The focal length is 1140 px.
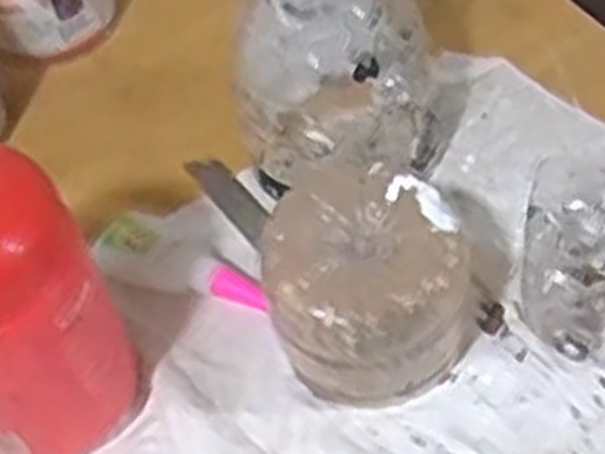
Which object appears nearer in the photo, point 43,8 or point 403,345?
point 403,345

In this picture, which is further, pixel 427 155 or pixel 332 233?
pixel 427 155

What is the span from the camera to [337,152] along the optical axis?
537mm

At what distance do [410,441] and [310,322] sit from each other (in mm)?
80

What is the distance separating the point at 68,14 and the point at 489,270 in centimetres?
28.7

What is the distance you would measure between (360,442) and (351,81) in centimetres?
16.1

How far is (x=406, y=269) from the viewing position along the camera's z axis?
45.8 cm

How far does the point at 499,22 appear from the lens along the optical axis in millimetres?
646

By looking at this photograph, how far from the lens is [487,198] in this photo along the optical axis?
56.9 cm

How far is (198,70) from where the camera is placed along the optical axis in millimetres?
655

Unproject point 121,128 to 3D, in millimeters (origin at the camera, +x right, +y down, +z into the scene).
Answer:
(-97, -53, 625)

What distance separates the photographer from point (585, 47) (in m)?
0.626

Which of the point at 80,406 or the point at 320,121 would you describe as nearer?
the point at 80,406

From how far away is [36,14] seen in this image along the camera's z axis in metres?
0.651

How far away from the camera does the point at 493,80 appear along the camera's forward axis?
2.027 ft

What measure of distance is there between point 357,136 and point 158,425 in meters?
0.159

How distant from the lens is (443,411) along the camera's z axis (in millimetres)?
500

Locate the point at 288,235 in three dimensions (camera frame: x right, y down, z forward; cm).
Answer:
(-0.6, 0.3, 47.5)

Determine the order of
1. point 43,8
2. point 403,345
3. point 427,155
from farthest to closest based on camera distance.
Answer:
point 43,8
point 427,155
point 403,345

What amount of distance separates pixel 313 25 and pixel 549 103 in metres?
0.163

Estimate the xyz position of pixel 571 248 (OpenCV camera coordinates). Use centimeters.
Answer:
(12.7, 1.0, 52.8)

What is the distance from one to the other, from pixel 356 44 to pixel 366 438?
6.86 inches

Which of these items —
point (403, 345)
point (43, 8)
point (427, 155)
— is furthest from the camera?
point (43, 8)
